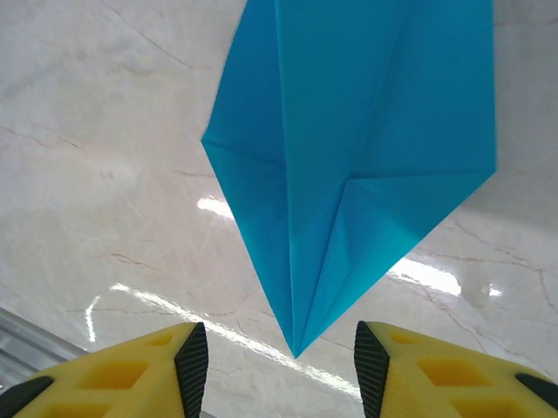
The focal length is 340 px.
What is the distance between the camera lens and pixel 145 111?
16.8 centimetres

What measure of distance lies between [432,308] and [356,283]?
0.037 m

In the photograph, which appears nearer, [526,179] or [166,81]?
[526,179]

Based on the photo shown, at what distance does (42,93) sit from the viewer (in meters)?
0.188

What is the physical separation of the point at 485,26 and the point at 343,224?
82mm

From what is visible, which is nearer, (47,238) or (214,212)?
(214,212)

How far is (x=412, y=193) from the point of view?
128mm

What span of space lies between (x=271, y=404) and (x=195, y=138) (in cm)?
15.7

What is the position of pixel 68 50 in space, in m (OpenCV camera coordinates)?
(-0.105, -0.082, 0.173)

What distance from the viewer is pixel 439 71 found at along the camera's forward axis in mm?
117

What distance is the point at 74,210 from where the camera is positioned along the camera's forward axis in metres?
0.208

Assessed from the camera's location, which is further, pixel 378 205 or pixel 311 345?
pixel 311 345

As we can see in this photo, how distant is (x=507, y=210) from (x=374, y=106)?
0.062 meters

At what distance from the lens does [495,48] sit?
112mm

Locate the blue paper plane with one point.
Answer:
(349,113)

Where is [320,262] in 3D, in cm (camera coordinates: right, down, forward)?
(1.9, 2.2, 14.5)

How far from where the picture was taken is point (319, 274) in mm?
147

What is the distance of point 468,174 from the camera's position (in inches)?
4.84
